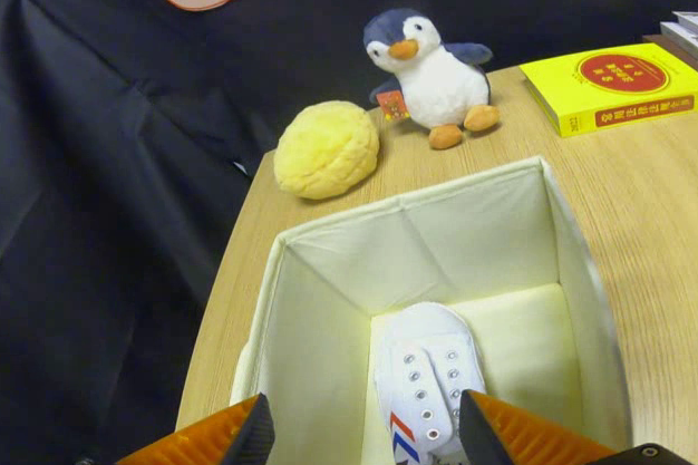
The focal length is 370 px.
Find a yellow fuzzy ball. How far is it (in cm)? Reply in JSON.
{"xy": [327, 153], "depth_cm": 45.7}
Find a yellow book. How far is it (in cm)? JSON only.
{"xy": [613, 86], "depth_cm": 35.1}
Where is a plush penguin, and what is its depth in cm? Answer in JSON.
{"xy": [440, 80], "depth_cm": 41.6}
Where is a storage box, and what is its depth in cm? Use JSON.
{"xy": [469, 242], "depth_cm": 24.9}
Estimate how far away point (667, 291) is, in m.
0.233
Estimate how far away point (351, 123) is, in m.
0.461
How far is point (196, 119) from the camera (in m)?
0.789
